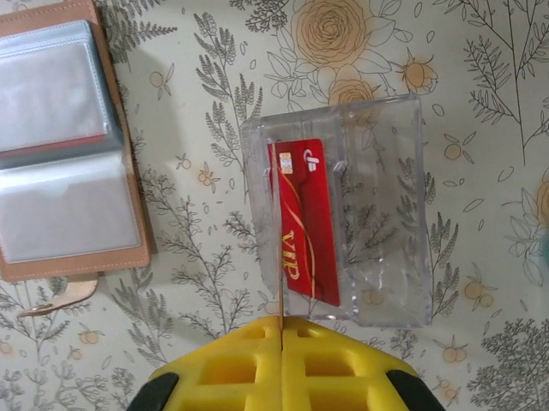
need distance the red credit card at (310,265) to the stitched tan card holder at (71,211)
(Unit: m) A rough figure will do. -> 0.15 metres.
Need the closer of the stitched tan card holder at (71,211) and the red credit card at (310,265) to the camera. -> The red credit card.
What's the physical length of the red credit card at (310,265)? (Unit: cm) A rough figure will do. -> 8 centimetres.
